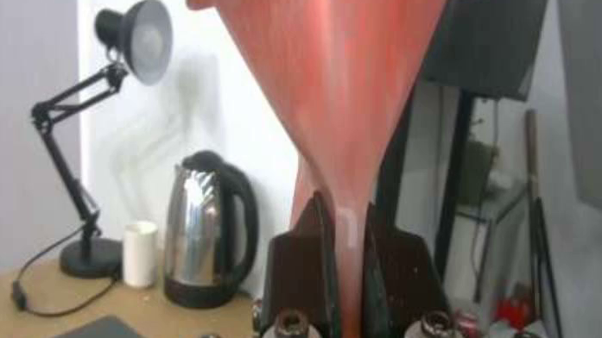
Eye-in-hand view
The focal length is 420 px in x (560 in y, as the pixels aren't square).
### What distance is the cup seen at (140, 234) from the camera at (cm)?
about 88.0cm

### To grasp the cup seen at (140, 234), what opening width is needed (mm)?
about 67mm

